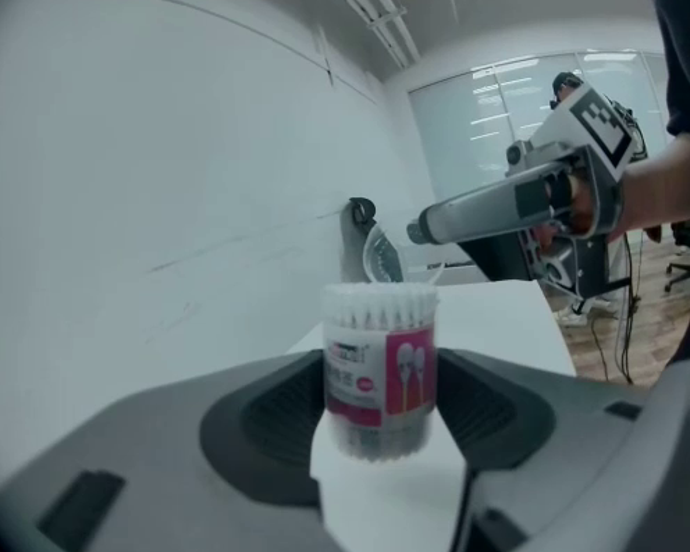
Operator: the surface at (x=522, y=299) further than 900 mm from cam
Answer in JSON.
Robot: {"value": false}
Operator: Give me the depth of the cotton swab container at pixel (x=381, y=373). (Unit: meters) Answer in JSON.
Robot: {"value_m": 0.073}
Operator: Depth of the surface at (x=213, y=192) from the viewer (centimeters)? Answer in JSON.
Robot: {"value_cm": 64.4}
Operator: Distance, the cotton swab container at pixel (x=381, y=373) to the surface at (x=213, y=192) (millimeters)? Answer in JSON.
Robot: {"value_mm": 800}
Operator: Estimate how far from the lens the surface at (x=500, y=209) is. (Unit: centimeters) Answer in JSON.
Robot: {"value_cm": 9.3}
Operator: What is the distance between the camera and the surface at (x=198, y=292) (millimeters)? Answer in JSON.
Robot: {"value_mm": 605}
